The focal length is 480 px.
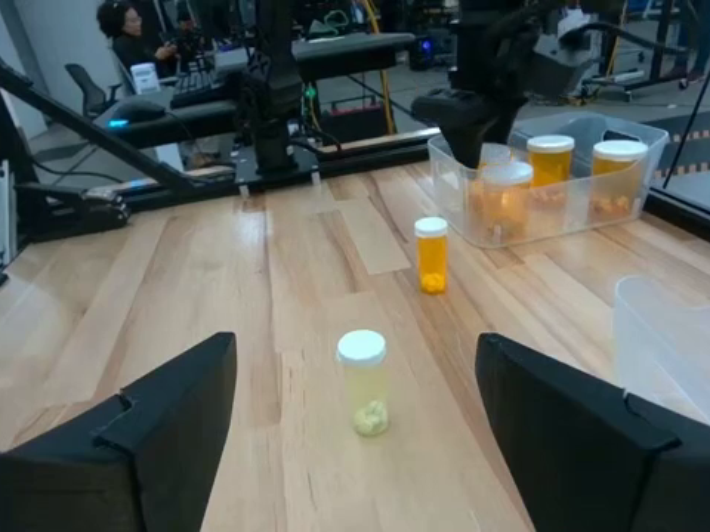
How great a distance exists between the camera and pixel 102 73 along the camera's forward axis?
194.80 inches

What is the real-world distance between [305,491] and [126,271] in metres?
0.38

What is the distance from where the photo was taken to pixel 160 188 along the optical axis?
736mm

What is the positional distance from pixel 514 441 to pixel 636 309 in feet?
0.70

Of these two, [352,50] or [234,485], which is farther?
[352,50]

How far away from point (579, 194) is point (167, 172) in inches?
21.73

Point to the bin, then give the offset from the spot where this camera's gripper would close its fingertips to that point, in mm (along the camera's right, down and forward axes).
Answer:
(556, 191), offset (184, -89, 352)

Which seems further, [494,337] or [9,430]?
[9,430]

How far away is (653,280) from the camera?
0.41 m

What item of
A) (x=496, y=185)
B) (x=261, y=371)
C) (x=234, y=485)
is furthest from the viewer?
(x=496, y=185)

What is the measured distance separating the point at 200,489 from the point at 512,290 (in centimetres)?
36.8

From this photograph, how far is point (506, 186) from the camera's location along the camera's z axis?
0.45 metres

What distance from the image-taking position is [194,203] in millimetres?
721

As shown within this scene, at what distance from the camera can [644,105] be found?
12.796 ft

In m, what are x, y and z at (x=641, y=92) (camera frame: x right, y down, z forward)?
(2.424, -1.479, 4.257)

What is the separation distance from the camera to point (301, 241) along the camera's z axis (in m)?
0.55

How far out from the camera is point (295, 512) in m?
0.25

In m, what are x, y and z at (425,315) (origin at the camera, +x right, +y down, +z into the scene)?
(0.056, 0.040, 0.398)
